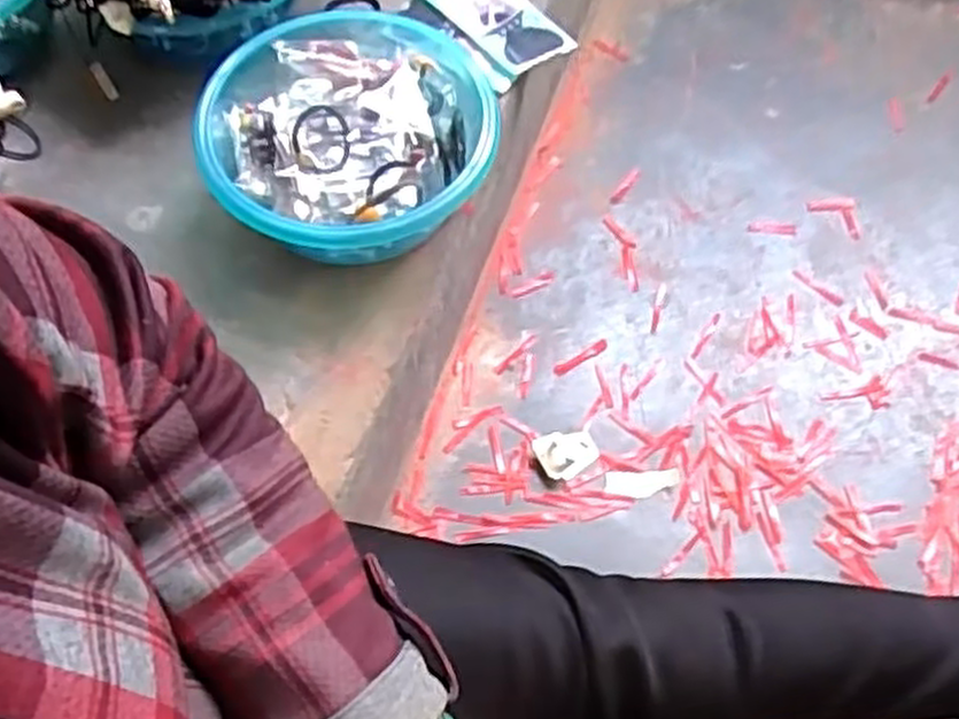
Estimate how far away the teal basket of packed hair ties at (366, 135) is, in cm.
70.2
